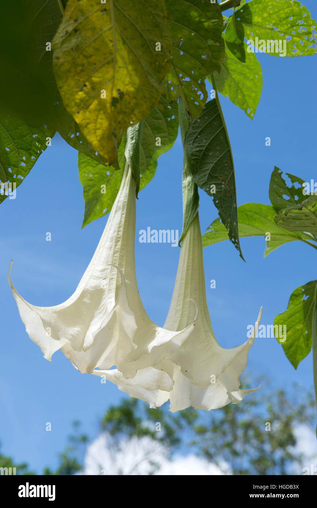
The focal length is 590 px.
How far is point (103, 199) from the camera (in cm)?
78.0
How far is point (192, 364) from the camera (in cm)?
56.0
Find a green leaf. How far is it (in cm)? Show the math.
Pixel: (214, 165)
Opposite edges: (205, 105), (242, 256)
Size in the image = √((242 − 205)² + (256 − 105)²) = 155 px
Real size ≈ 17.1 cm
Distance = focal length × real size / size in the image = 590 × 17.1 / 155 = 65.1 cm
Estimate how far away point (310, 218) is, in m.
0.851
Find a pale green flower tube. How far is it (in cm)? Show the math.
Pixel: (108, 314)
Opposite edges: (120, 387), (126, 166)
Size in the image = √((126 − 120)² + (387 − 166)²) = 221 px
Real size ≈ 21.0 cm
Distance = focal length × real size / size in the image = 590 × 21.0 / 221 = 56.1 cm
